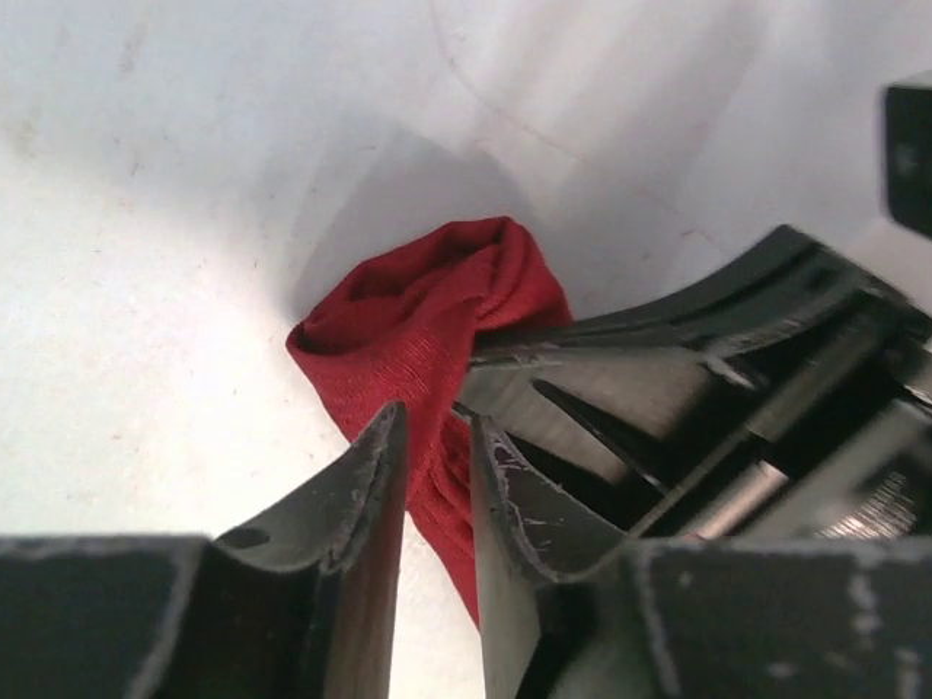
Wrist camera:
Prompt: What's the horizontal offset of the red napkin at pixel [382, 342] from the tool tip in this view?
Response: Close to 15 mm left.

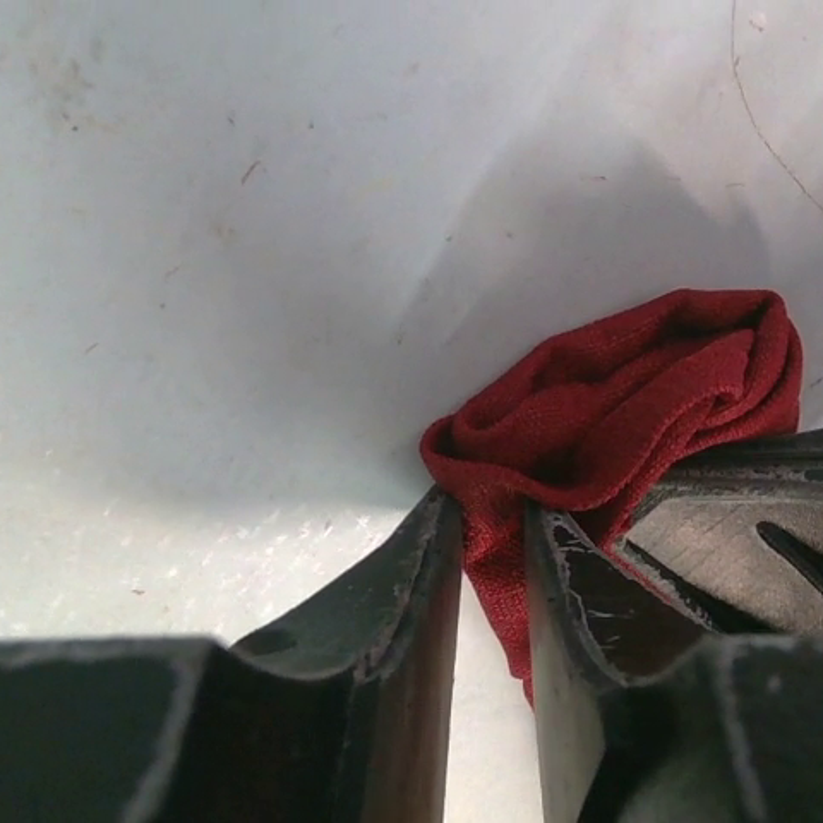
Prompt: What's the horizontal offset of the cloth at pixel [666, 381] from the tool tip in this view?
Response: Close to 34 mm right.

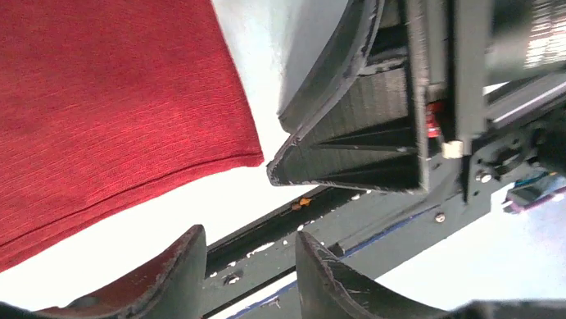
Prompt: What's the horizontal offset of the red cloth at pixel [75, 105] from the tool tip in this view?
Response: Close to 91 mm left.

